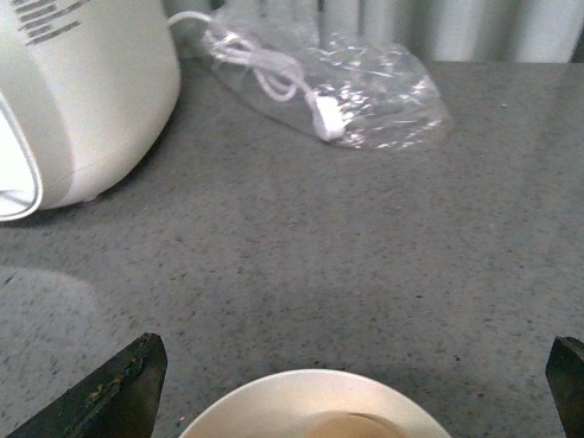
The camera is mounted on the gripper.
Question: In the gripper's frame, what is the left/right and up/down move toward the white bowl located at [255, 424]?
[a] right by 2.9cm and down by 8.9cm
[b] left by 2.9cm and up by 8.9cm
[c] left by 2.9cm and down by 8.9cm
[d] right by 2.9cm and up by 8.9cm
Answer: [c]

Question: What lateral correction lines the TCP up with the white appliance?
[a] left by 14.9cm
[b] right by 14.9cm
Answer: [a]

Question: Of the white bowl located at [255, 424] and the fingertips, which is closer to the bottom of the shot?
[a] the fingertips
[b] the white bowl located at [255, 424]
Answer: [b]

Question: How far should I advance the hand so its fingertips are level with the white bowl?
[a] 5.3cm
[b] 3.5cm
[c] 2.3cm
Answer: [a]

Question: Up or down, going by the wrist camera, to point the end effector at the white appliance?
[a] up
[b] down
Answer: [a]

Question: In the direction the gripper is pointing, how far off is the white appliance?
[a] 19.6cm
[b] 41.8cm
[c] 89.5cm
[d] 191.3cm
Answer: [a]

